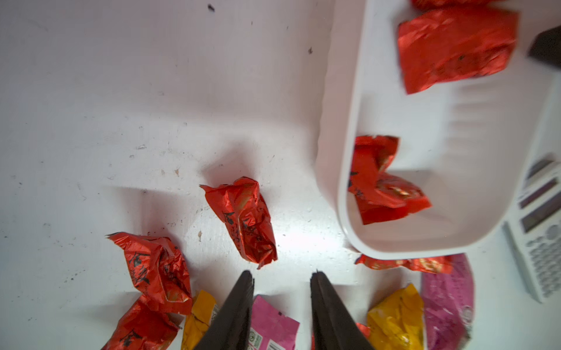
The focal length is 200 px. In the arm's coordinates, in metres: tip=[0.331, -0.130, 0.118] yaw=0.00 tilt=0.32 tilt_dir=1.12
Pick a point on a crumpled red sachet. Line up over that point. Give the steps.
Crumpled red sachet: pixel (242, 221)
Spot straight below the gripper: (267, 212)
Error right in the image ≈ -0.022 m
Error up in the image ≈ 0.000 m
Image right, in the arm's axes = (cos(yaw), sin(yaw)) = (cos(0.00), sin(0.00)) = (1.000, 0.000)
Image up, in the arm's axes = (-sin(yaw), cos(yaw)) = (0.000, 1.000)
Move = error right × image right + error up × image up = -0.022 × (1.000, 0.000) + 0.000 × (0.000, 1.000) = (-0.022, 0.000) m
Goal = tip + move = (0.331, -0.130) + (-0.022, 0.000) = (0.309, -0.130) m
Distance to move = √((-0.022)² + 0.000²) = 0.022 m
Lined up already (within 0.02 m)? 0.022 ≥ 0.02, so no
